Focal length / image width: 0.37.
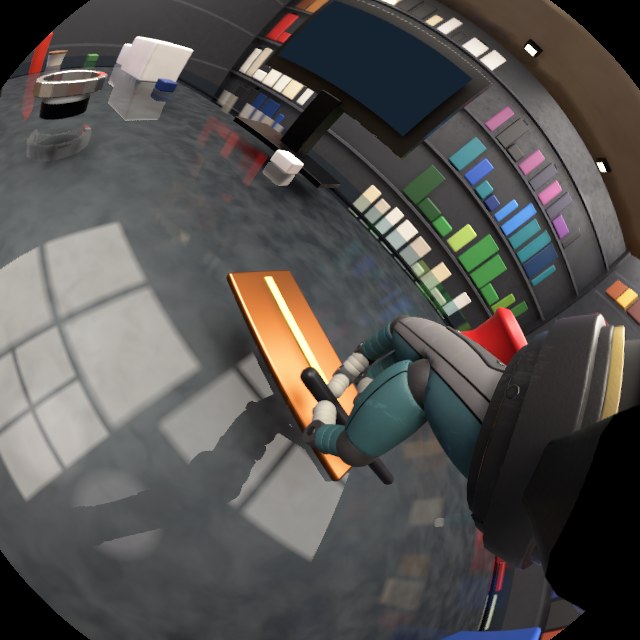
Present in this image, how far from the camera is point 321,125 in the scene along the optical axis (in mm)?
422

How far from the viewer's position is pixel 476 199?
1394 mm

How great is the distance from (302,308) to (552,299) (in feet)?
8.36

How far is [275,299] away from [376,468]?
0.16 meters

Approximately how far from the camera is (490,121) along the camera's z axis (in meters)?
1.02

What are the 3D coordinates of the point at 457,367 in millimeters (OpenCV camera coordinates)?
(40, 14, 60)

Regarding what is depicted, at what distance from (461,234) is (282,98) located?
197.7 cm

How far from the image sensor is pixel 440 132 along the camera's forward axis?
49.61 inches

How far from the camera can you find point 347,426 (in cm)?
8.5

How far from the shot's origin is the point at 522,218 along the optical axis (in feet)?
4.27

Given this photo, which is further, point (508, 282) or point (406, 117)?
point (508, 282)

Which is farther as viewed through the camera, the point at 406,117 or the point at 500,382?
the point at 406,117

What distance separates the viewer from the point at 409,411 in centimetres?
6.9

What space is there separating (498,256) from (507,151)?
899 millimetres

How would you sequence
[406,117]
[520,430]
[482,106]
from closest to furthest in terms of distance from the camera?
1. [520,430]
2. [406,117]
3. [482,106]

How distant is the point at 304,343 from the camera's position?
0.611 feet

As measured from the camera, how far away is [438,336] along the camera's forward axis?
3.11 inches

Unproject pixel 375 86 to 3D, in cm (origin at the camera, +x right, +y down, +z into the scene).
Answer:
(11.8, -49.5, 31.9)

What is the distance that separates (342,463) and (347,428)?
91mm

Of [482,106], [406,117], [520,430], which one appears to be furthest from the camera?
[482,106]

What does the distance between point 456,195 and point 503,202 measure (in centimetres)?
41.7

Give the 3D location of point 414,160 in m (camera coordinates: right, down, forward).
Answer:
(0.743, -1.255, 1.473)

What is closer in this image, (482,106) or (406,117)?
(406,117)
